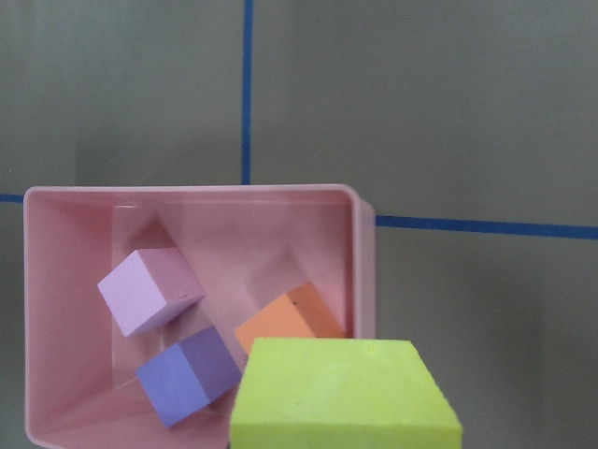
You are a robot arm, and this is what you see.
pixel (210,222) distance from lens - 0.419 meters
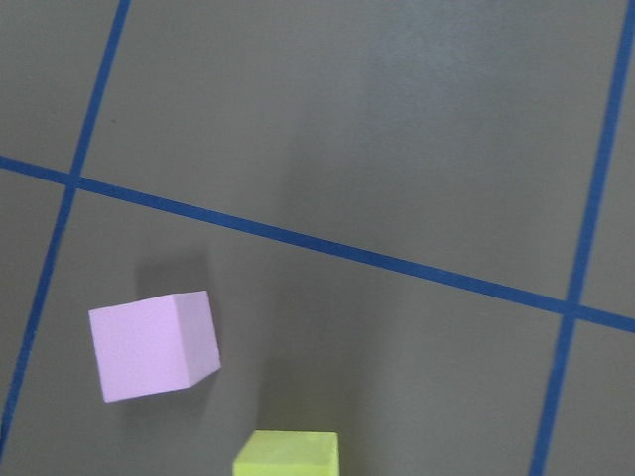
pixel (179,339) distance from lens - 0.298 meters
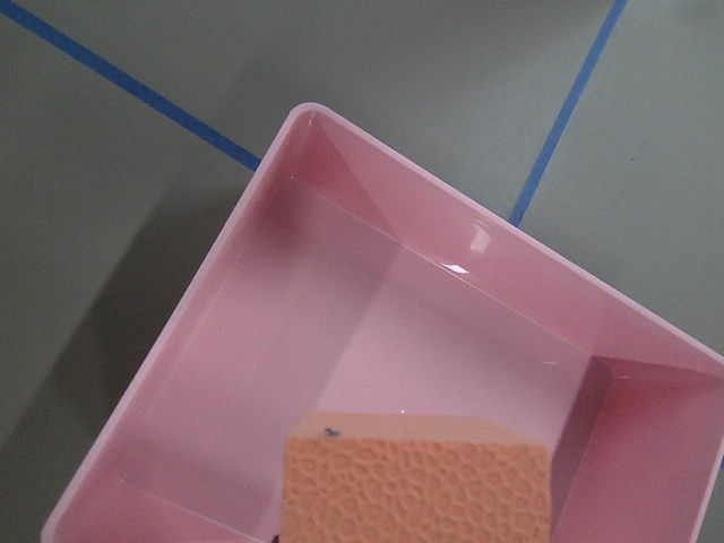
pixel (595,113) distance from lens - 0.440 meters
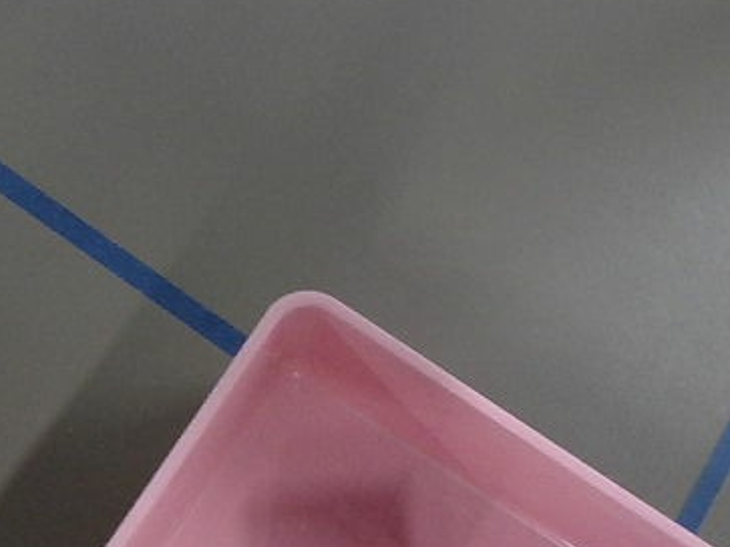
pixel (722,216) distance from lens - 0.404 meters
